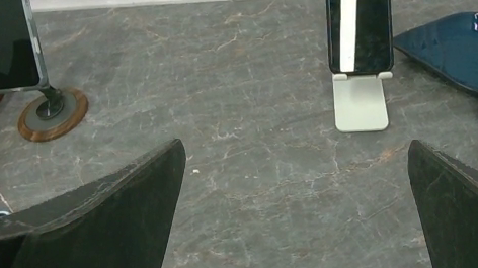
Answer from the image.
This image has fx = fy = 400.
Query: Along the horizontal axis, is the end effector right of the white stand at (361, 101)?
a: No
b: Yes
Result: a
Query: Looking at the picture, is the black phone at (359, 9) to the right or to the left of the fingertips?
a: left
b: right
Result: b
Query: In the image, to move the white stand at (361, 101) to the black phone at (359, 9), is the direction down or up?
a: down
b: up
Result: b
